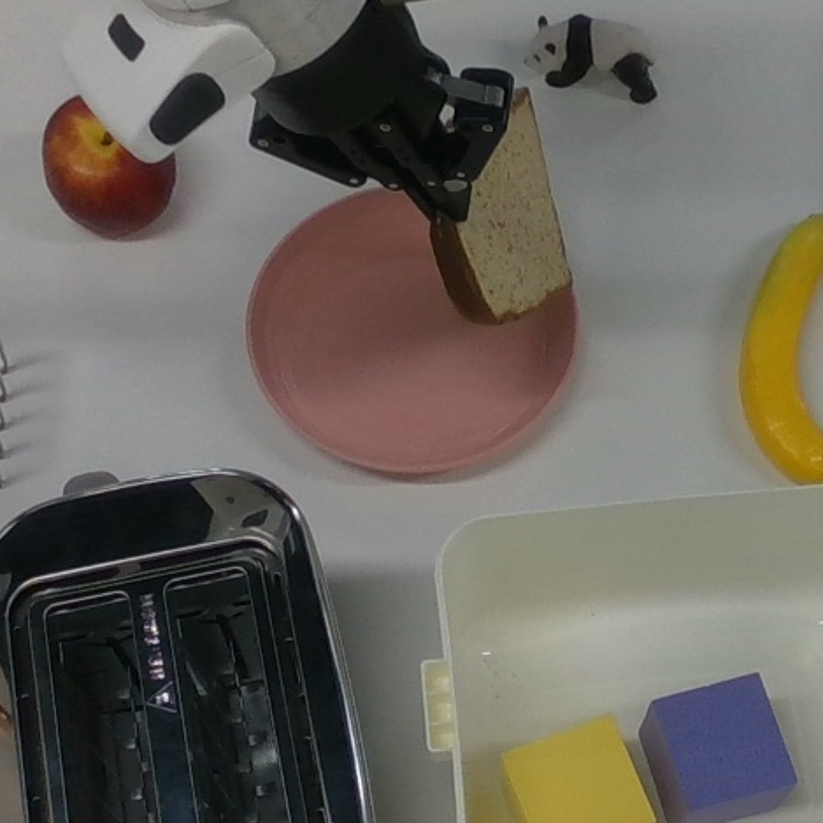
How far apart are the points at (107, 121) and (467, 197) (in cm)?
21.3
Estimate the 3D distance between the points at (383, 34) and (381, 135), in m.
0.065
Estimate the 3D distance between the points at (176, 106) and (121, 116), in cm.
2.2
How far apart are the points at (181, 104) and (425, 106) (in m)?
0.123
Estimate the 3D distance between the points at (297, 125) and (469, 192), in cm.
13.0
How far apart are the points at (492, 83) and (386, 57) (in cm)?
6.3
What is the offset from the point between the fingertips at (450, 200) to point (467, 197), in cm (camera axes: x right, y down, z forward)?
1.0, 0.2, -1.9
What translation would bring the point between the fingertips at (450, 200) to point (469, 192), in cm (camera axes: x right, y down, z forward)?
1.0, -0.1, -1.9
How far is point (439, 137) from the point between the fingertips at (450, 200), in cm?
5.3
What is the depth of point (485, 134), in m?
0.694
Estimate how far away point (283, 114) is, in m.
0.653
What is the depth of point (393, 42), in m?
0.643
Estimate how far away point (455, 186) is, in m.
0.758
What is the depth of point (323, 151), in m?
0.738
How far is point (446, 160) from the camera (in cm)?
73.3
